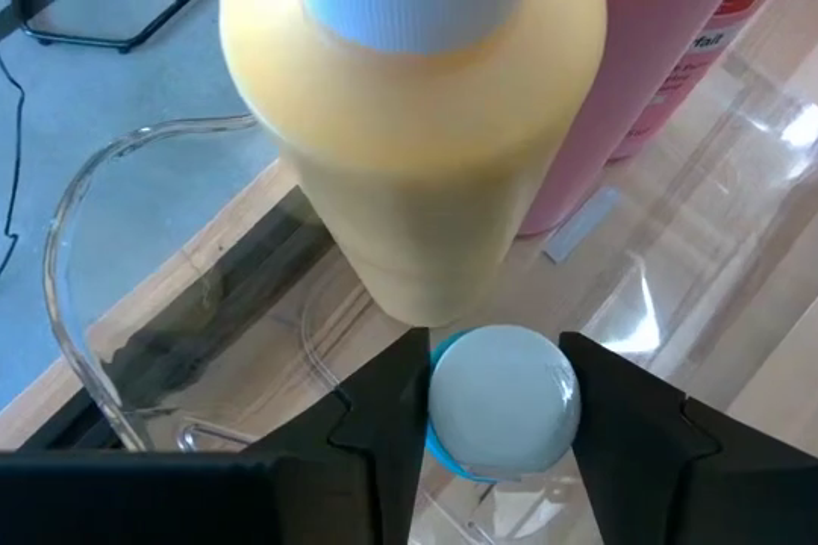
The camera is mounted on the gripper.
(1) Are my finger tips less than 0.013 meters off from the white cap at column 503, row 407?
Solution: no
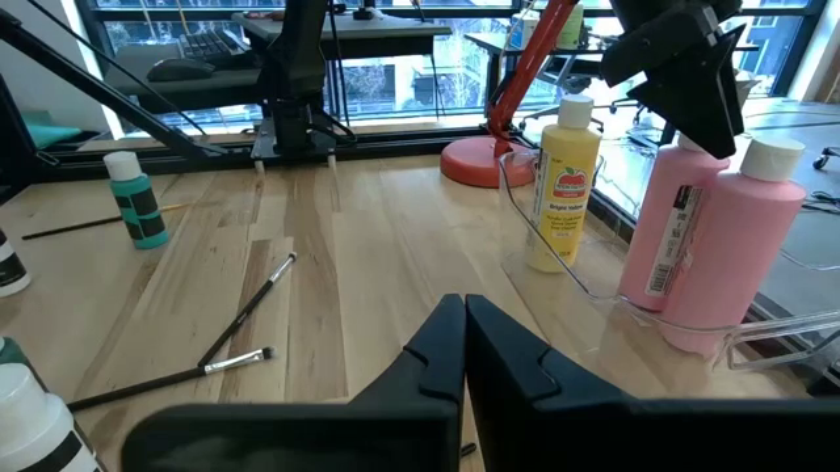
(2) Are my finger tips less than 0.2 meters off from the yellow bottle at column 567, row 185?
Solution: no
